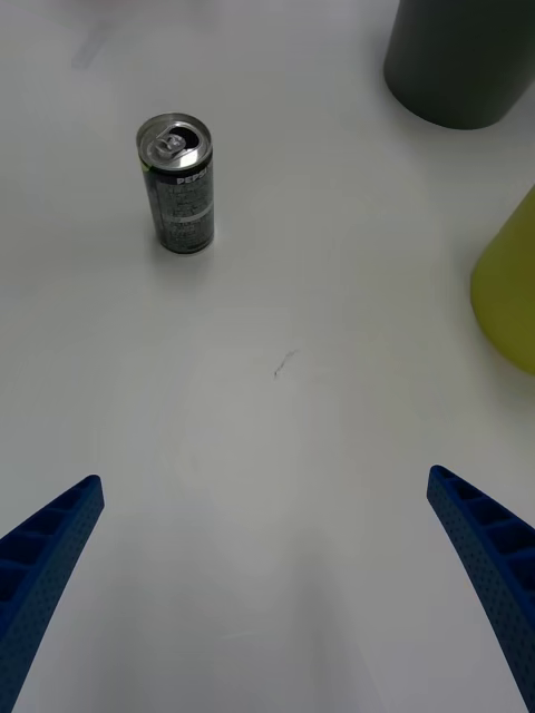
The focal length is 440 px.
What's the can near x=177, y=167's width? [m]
0.048 metres.
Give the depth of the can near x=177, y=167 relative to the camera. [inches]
11.5 inches.
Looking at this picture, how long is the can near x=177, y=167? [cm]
10.7 centimetres.
